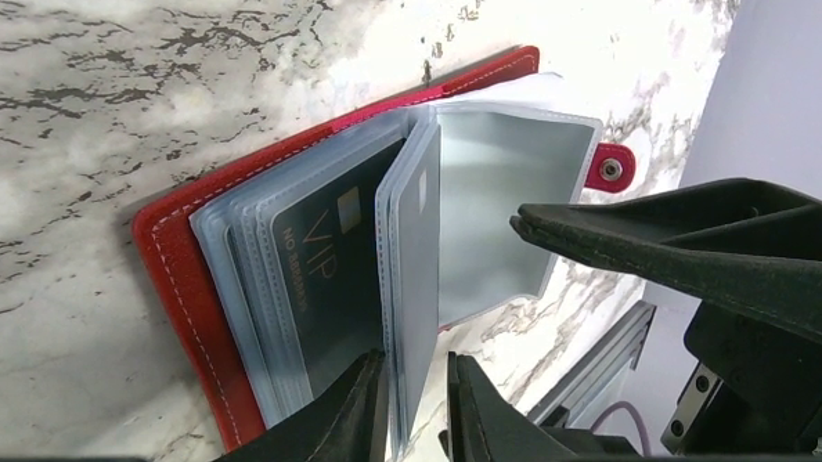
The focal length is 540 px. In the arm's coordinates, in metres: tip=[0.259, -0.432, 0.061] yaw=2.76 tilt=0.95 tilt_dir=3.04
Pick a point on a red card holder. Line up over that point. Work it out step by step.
Red card holder: at (165, 238)
Going straight down, the gripper lands at: (402, 357)
Offset right in the image ~ -0.038 m
Offset up in the image ~ 0.045 m
Image right, in the arm's axes = (cos(yaw), sin(yaw)) = (cos(2.76), sin(2.76)) = (-0.928, 0.372)
Image up, in the arm's axes = (-sin(yaw), cos(yaw)) = (-0.372, -0.928)
Move = offset right * image right + offset up * image up = -0.038 * (-0.928, 0.372) + 0.045 * (-0.372, -0.928) = (0.019, -0.056) m
Goal = tip + move = (0.259, -0.432) + (0.019, -0.056) = (0.278, -0.488) m
Length of the move = sqrt(0.019**2 + (-0.056)**2) = 0.059 m
Lined up before the move (within 0.02 m)? 0.059 >= 0.02, so no
